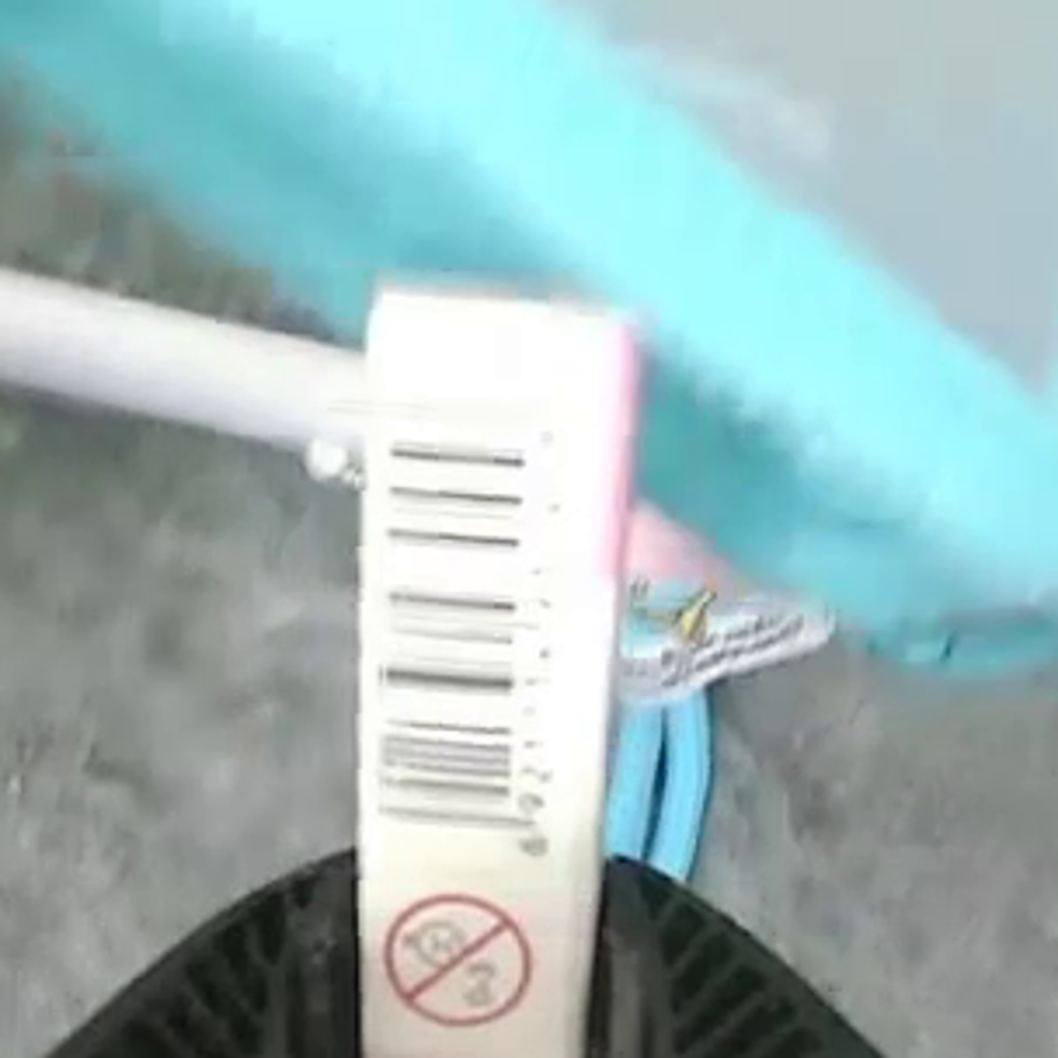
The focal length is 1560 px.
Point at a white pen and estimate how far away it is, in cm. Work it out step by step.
Position in the image: (60, 342)
Edges: (54, 398), (82, 290)
Size in the image = √((82 − 54)² + (398 − 290)²) = 112 px
Actual size ≈ 1.3 cm
Distance from the camera = focal length × actual size / size in the image = 1560 × 1.3 / 112 = 18.1 cm
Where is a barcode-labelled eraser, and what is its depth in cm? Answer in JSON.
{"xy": [468, 690], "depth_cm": 10.4}
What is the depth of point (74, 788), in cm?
20.9
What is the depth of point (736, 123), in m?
0.181
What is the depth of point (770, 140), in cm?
18.1
